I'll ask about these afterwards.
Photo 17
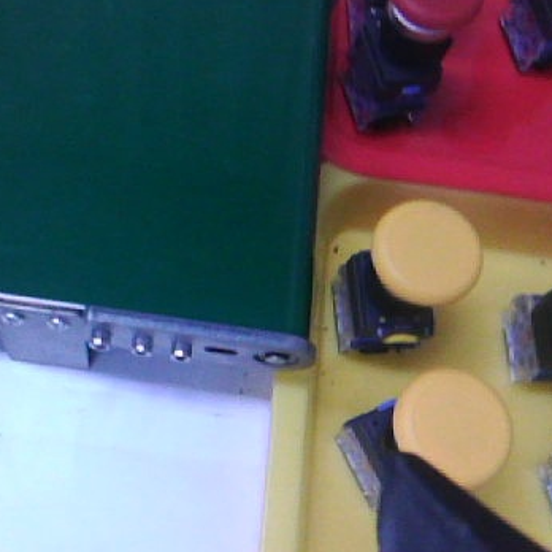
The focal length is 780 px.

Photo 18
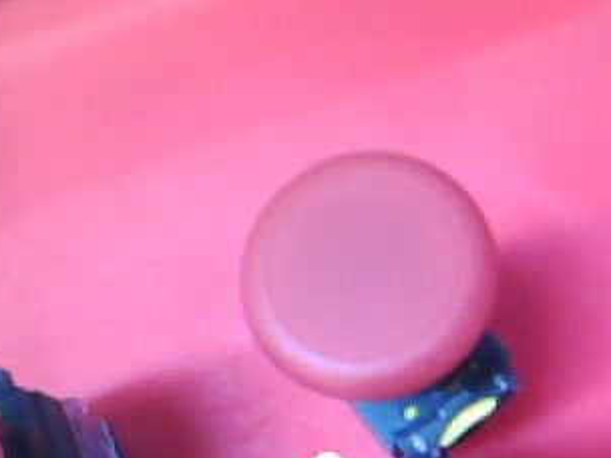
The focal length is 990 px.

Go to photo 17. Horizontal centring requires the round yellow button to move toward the left.
